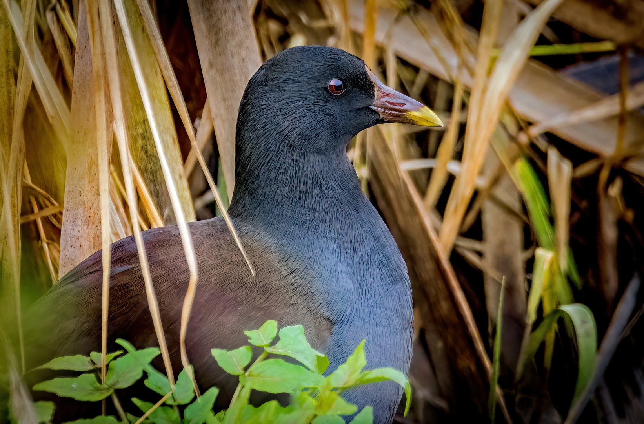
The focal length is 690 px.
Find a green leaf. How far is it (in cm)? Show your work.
Position in the image: (496, 357)
Opposite edges: (491, 421), (504, 277)
Size in the image = sqrt((504 - 491)^2 + (421 - 277)^2) = 145 px
Real size: about 6.3 cm
Distance from the camera = focal length * real size / size in the image = 690 * 6.3 / 145 = 30.0 cm
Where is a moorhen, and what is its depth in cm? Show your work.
Position in the image: (277, 236)
Opposite edges: (33, 364), (429, 110)
Size in the image = sqrt((429 - 33)^2 + (364 - 110)^2) = 470 px
Real size: about 17.3 cm
Distance from the camera = focal length * real size / size in the image = 690 * 17.3 / 470 = 25.4 cm
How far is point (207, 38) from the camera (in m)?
0.288
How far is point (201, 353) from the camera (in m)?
0.225
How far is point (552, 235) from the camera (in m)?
0.325
